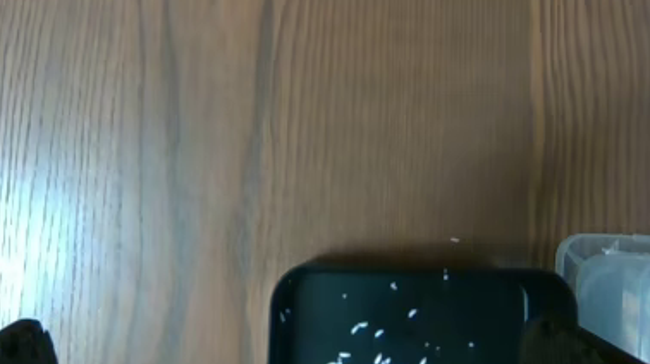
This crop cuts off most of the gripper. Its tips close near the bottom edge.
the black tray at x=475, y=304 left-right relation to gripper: right
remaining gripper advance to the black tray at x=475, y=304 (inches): 9
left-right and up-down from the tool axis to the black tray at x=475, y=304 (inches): right 5 and down 7
